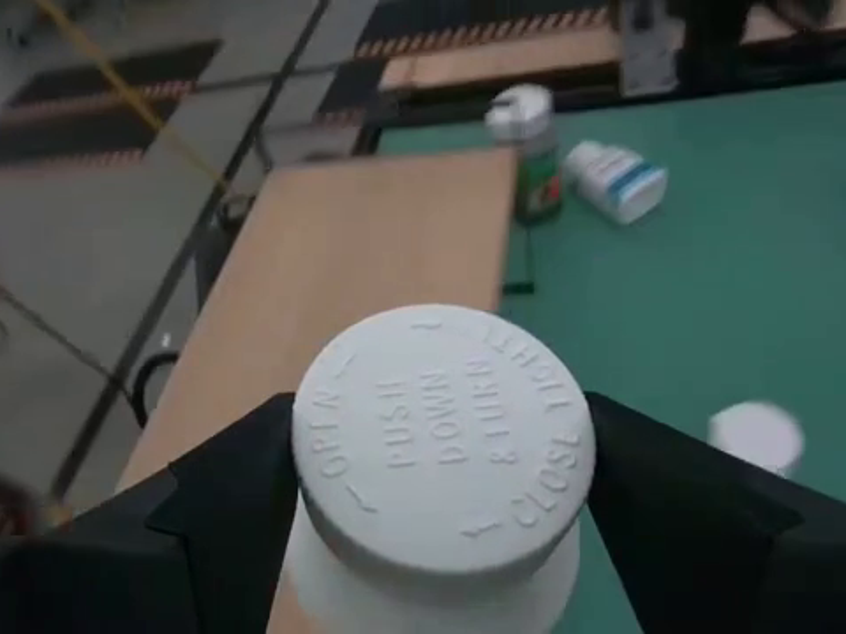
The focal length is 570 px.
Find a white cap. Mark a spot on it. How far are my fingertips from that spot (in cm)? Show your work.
Where the fingertips would meet: at (440, 422), depth ≈ 11.0 cm
White cap: at (443, 432), depth ≈ 9.0 cm
Forward = object depth − fingertip depth = 9.0 − 11.0 = -2.0 cm
Right of the fingertips ≈ -0.1 cm
Down from the fingertips ≈ -0.2 cm
Straight-line distance = √(forward² + right² + down²) = √((-2.0)² + (-0.1)² + (-0.2)²) = 2.0 cm
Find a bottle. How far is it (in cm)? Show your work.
Location: (517, 117)
Edge pixels: (515, 87), (534, 220)
Size in pixels = √((534 − 515)² + (220 − 87)²) = 134 px
Physical size ≈ 11.8 cm
Distance = focal length × physical size / size in pixels = 570 × 11.8 / 134 = 50.2 cm
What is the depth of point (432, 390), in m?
0.095
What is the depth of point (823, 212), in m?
0.454
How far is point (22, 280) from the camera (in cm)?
228.4
